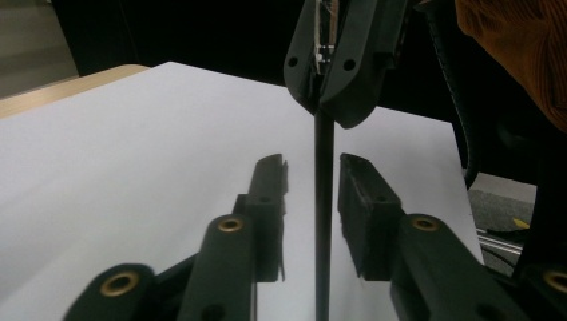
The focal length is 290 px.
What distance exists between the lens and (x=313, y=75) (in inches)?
3.21

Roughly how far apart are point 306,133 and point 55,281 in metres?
0.275

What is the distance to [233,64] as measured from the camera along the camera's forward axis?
106.1 cm

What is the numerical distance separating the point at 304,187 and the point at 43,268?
0.200 m

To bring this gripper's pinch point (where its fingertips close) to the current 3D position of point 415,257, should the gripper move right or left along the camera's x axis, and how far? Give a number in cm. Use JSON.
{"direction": "right", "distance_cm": 1.8}

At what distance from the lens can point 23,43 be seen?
1.275m

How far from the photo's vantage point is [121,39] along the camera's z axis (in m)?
1.221

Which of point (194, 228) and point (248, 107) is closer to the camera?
point (194, 228)

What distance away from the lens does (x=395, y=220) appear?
74mm

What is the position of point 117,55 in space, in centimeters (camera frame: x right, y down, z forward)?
(-72.1, -45.3, 124.3)

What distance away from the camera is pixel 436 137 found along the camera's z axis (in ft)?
1.284

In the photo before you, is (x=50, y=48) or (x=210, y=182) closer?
(x=210, y=182)

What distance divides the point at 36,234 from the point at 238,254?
220 millimetres

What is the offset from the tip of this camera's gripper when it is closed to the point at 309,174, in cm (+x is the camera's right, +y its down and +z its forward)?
(1.6, 0.7, 18.1)

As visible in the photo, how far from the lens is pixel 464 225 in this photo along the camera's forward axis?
25.3cm

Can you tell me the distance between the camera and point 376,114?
0.431m

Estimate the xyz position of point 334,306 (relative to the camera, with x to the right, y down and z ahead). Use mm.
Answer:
(32, 92, 182)

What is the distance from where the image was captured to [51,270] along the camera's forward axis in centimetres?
18.2

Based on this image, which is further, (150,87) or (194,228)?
(150,87)

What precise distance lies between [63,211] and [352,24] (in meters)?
0.249

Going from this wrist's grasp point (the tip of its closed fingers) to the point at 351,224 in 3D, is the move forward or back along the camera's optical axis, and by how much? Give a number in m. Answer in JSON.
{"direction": "back", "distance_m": 0.024}

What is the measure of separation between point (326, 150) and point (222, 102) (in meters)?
0.347

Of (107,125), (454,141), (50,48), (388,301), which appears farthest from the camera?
(50,48)

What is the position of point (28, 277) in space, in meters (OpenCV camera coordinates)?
(-0.157, 0.072, 0.177)

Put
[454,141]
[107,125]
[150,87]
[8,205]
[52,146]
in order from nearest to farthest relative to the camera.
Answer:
[8,205] → [52,146] → [107,125] → [454,141] → [150,87]

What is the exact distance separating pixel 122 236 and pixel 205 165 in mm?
103

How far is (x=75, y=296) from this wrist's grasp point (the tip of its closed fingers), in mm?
163
